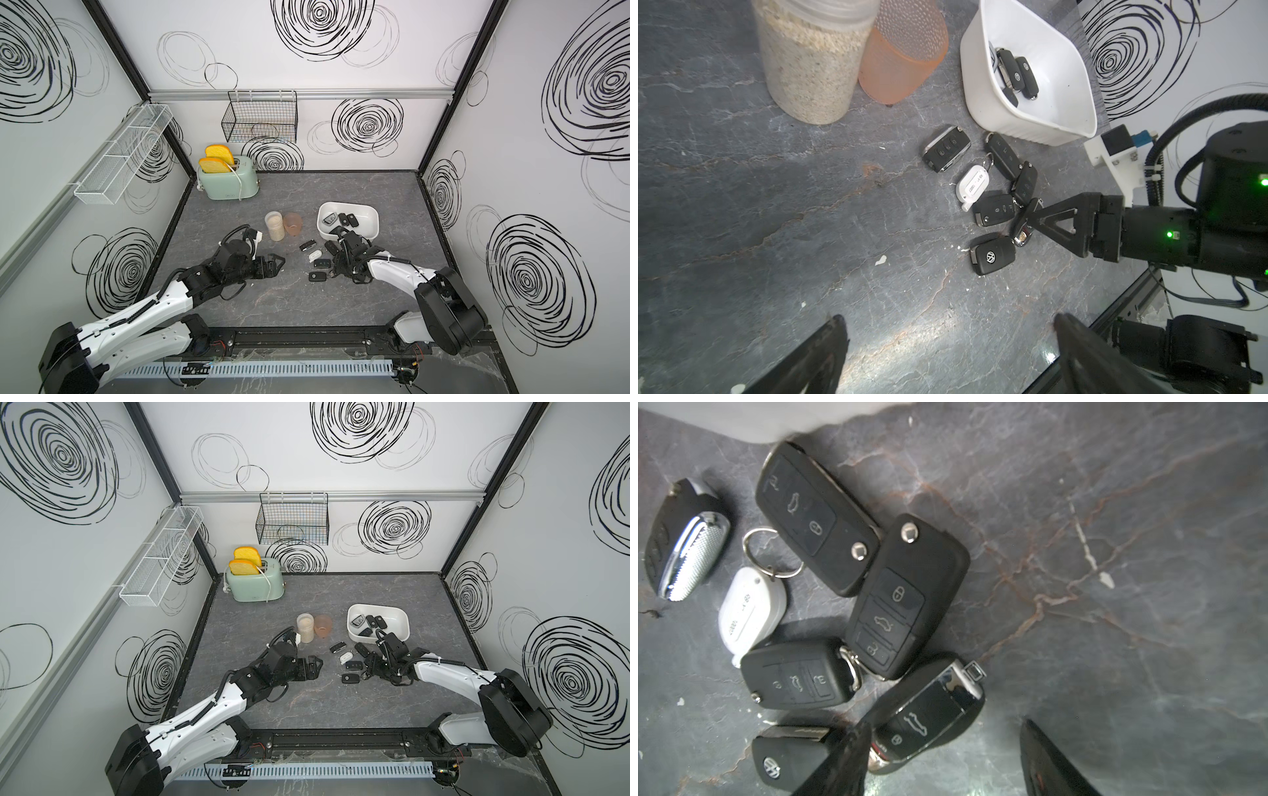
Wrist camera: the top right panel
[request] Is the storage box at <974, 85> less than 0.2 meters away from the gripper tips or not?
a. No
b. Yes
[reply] a
